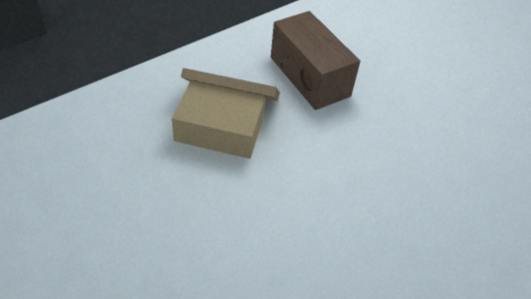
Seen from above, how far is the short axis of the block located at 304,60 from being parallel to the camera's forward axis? 61°.
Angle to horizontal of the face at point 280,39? 89°.
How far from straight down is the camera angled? 39°.
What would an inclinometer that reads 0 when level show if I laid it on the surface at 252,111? 0°.
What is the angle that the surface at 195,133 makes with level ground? 90°.
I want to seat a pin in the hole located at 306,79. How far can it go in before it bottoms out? 7 millimetres.
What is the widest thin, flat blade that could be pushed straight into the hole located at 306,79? 41 millimetres.
